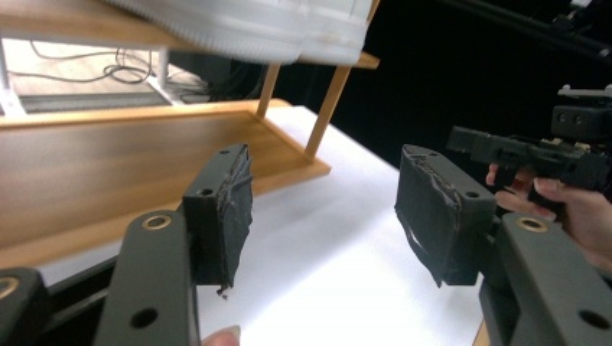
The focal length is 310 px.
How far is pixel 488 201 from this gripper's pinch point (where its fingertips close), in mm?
52

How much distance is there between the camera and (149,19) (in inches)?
8.72

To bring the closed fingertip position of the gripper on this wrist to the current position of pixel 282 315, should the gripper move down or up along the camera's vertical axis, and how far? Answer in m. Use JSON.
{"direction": "down", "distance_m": 0.121}

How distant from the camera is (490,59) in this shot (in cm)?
110.5

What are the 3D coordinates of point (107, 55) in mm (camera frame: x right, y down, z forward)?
(-1398, -831, 2188)

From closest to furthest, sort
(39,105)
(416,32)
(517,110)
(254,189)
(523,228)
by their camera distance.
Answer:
(523,228) < (254,189) < (517,110) < (416,32) < (39,105)

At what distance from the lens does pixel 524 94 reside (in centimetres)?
105.8

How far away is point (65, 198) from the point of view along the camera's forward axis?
0.30 meters

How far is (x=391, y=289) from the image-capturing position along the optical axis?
35.5 centimetres

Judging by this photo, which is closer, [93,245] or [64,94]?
[93,245]

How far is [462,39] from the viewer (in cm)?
114.7

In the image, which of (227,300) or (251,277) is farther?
(251,277)

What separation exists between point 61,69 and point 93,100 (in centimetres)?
38.1

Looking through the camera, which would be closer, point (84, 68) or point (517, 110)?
point (517, 110)

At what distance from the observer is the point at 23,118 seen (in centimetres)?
36.8

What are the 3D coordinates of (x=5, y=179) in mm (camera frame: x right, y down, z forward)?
(-284, 6, 294)

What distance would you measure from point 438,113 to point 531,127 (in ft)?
1.04

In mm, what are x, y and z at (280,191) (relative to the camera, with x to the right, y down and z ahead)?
(-35, 24, 432)

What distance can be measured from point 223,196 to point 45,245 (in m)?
0.26

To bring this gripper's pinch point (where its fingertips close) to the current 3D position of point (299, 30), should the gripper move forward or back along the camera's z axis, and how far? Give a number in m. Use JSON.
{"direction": "forward", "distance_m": 0.120}

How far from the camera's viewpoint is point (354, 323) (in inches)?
11.84

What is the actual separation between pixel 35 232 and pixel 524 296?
0.34 m

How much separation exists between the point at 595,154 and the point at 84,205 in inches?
18.41

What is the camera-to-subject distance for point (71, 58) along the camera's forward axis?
6.470ft

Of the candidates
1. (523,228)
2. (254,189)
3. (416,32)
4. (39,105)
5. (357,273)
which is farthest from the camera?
(39,105)

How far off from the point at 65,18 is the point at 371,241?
0.37m

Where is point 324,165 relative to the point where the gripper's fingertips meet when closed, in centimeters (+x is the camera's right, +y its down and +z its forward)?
(2.0, -2.1, 40.4)
